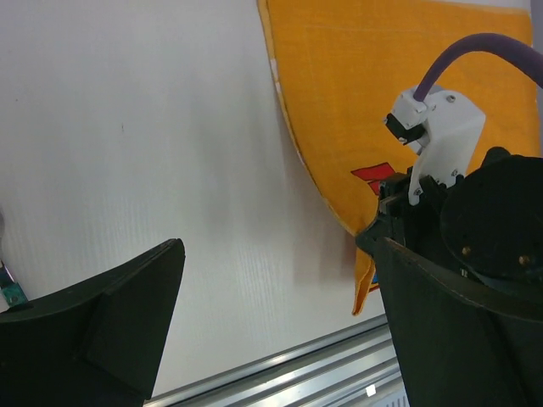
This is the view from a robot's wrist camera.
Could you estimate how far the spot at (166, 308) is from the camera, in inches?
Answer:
Depth: 5.0 in.
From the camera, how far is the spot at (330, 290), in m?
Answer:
About 0.428 m from the camera.
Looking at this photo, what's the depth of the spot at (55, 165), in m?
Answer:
0.298 m, roughly.
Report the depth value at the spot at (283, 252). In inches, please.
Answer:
Roughly 15.7 in from the viewpoint.
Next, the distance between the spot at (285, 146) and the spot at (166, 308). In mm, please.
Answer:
297 mm or so.
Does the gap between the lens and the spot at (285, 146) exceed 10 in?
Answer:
Yes
